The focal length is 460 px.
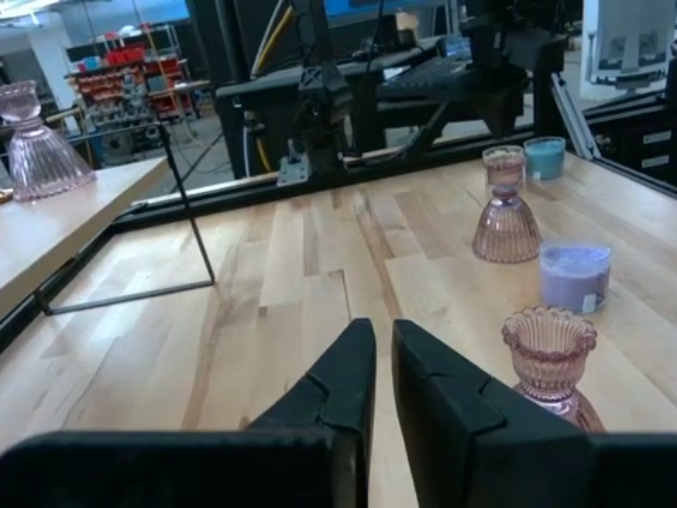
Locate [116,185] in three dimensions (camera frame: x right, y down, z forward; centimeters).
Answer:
(-18.5, -5.7, 38.0)

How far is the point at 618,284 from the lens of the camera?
0.365 metres

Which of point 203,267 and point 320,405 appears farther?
point 203,267

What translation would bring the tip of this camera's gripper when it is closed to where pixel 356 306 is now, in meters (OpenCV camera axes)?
(0.005, 0.028, 0.307)

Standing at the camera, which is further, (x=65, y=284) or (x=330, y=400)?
(x=65, y=284)

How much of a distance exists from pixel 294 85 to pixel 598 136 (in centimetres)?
64.2

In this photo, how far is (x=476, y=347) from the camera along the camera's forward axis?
336 millimetres

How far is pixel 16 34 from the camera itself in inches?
132.32

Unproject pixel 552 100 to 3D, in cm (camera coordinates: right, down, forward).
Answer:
(32.1, -23.0, 68.2)

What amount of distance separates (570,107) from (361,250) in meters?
0.400

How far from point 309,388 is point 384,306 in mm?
341

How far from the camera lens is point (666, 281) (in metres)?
0.357

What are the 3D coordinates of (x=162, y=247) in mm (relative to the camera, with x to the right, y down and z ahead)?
(-241, -9, 627)

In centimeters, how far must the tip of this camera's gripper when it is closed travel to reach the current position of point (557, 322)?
11.8

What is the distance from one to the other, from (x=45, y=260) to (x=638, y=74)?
364.8 cm

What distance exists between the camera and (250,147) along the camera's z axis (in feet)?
4.290

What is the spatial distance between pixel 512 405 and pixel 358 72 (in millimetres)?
929

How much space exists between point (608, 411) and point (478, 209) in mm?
315

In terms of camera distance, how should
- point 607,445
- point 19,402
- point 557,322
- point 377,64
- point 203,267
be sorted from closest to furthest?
1. point 607,445
2. point 557,322
3. point 19,402
4. point 203,267
5. point 377,64

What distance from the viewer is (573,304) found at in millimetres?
338

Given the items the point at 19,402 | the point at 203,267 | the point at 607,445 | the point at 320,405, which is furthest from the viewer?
the point at 203,267

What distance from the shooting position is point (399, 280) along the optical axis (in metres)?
0.442

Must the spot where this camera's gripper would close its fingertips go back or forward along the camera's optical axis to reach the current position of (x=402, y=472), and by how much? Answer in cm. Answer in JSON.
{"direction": "forward", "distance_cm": 14.0}

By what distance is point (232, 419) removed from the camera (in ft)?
1.048

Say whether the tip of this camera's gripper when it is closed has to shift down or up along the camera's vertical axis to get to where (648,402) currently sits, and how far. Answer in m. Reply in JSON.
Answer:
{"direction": "down", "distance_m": 0.067}

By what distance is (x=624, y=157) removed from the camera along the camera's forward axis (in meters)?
0.706

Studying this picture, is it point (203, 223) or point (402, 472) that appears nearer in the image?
point (402, 472)
